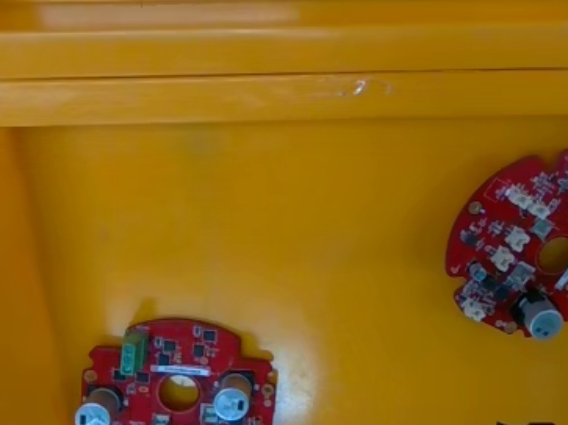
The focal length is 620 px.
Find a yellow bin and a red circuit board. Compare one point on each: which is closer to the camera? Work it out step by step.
Yellow bin: pixel (293, 88), depth ≈ 19.6 cm
Red circuit board: pixel (207, 355), depth ≈ 29.1 cm
Depths: 19.6 < 29.1
Answer: yellow bin
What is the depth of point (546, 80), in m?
0.198
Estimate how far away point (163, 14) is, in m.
0.223
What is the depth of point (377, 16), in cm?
21.6
